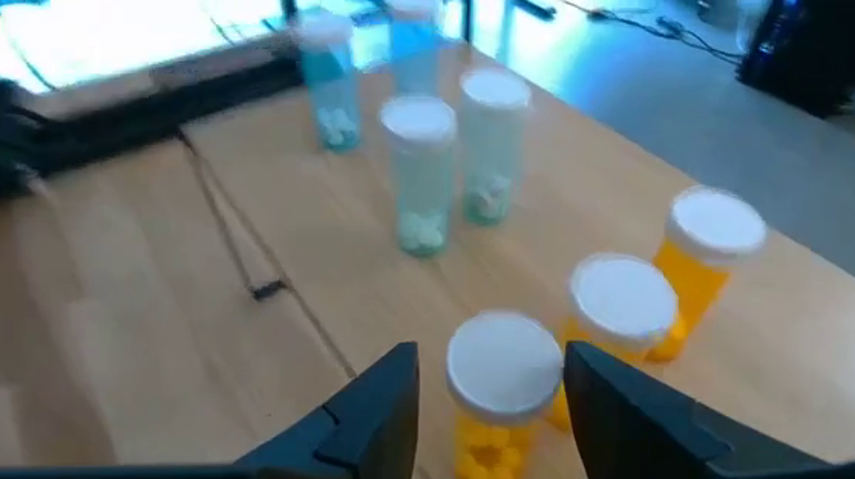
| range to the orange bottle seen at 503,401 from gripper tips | 0.009 m |
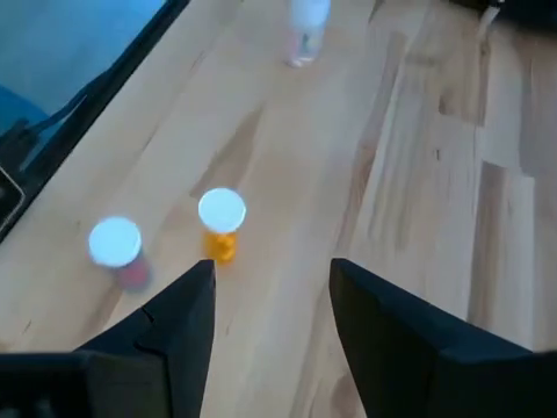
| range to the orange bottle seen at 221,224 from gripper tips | 0.102 m |
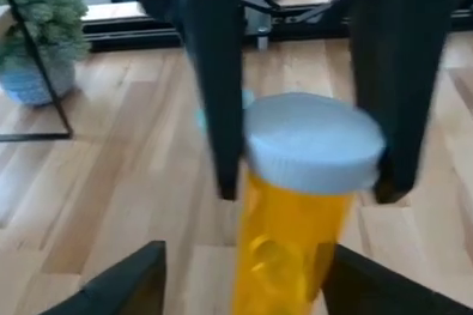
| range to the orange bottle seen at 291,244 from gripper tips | 0.025 m |
